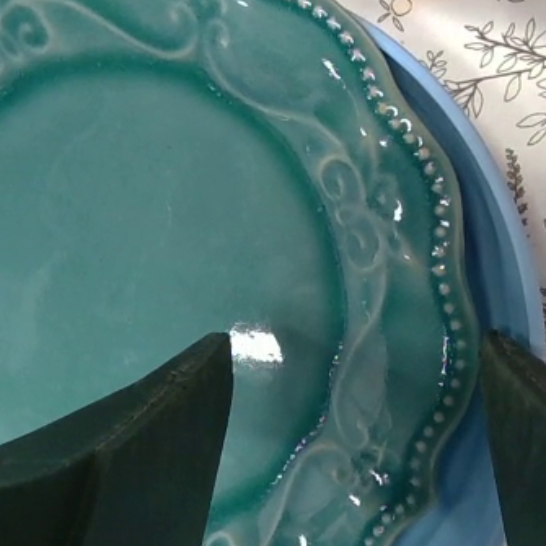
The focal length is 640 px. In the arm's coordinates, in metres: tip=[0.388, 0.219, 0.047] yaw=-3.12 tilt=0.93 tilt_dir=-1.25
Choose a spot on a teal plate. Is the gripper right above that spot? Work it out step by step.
Teal plate: pixel (134, 144)
Where the gripper would land: (367, 344)
Gap right in the picture ≈ -0.068 m
Gap up in the picture ≈ 0.052 m
Picture right, in the arm's axes = (cos(yaw), sin(yaw)) = (cos(-3.12), sin(-3.12)) = (-1.000, -0.022)
Picture up, in the arm's axes = (-sin(yaw), cos(yaw)) = (0.022, -1.000)
Move = gap right * picture right + gap up * picture up = -0.068 * (-1.000, -0.022) + 0.052 * (0.022, -1.000) = (0.069, -0.051) m
Target = tip + move = (0.388, 0.219) + (0.069, -0.051) = (0.457, 0.168) m
Length of the move = sqrt(0.069^2 + (-0.051)^2) = 0.086 m
Lined up (within 0.02 m)? 0.086 >= 0.02, so no
